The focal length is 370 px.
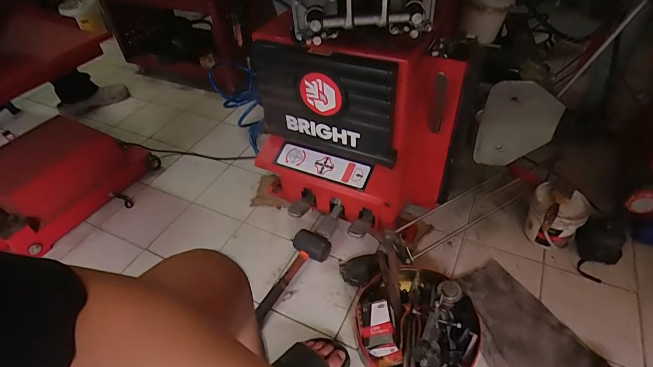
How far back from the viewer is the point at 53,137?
126.6 cm

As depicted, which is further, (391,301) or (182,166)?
(182,166)

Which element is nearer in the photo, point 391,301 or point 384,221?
point 391,301

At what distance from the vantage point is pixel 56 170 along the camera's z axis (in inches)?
50.51

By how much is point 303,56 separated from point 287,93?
0.113m

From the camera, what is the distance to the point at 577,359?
0.777 meters

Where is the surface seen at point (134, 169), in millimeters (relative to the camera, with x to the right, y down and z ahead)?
(-663, -48, 1281)

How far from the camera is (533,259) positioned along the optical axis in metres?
0.948

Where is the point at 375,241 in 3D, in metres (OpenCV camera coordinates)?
(0.135, 0.157, 1.009)

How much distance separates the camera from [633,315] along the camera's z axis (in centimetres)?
83.8

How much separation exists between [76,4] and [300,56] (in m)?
2.225

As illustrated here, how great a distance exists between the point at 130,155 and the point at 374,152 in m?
0.889

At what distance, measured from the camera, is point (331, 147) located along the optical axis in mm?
869

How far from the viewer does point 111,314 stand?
27.2 cm

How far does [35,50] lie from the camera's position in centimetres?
93.2

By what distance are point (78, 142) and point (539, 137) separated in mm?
1402

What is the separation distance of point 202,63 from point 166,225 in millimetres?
802

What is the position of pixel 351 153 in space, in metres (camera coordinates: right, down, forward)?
(0.057, -0.071, 0.857)

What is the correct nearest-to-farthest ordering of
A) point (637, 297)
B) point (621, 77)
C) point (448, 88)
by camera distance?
point (448, 88)
point (637, 297)
point (621, 77)

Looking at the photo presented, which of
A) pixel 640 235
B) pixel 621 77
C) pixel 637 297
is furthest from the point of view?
pixel 621 77

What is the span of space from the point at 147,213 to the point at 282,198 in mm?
428

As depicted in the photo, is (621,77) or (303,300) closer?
(303,300)

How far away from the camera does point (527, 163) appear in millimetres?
1047
